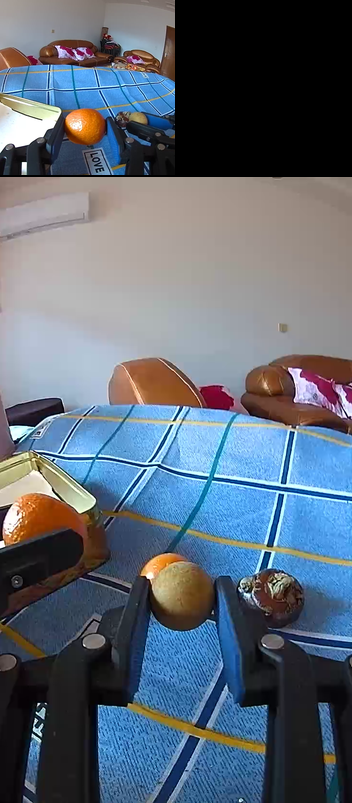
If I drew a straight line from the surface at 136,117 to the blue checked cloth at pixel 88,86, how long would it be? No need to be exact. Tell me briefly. Looks like 21 centimetres.
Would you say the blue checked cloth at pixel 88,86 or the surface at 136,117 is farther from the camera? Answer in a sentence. The more distant is the blue checked cloth at pixel 88,86.
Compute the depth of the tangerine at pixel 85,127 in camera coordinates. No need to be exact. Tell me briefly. Roughly 10 centimetres from the viewpoint.
